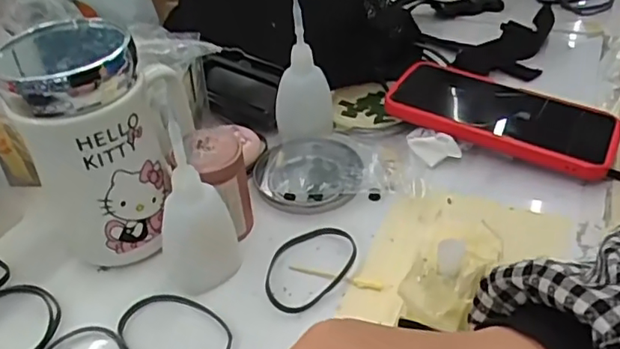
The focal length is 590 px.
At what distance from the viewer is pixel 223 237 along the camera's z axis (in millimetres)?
351

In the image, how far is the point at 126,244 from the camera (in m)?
0.359

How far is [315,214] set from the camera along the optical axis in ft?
1.313

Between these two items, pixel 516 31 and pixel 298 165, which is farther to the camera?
pixel 516 31

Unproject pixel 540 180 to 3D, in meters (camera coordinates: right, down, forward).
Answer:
(0.166, 0.005, 0.424)

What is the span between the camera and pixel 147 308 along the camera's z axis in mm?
345

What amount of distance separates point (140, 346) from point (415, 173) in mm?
222

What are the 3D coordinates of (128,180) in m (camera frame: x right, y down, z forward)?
(-0.105, 0.004, 0.340)

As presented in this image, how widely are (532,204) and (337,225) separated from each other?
0.135 m

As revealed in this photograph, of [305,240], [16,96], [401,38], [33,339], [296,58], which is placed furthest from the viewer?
[401,38]

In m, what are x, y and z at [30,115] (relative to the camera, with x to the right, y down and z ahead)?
(-0.145, -0.031, 0.305)

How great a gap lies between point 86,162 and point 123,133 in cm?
2.5

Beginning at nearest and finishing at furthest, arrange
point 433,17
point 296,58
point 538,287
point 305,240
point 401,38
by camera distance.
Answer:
point 538,287, point 305,240, point 296,58, point 401,38, point 433,17

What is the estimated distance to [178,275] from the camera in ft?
1.174

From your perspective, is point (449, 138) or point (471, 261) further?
point (449, 138)

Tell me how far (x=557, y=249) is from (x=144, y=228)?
259 mm

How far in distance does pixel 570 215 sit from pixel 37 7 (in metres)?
0.403

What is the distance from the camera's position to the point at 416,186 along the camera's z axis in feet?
1.338

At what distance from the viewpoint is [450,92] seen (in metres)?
0.736

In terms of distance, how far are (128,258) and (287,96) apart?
0.563 feet

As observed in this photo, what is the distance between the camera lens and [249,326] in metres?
0.331

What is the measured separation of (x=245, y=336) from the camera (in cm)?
32.6

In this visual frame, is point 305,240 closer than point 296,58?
Yes
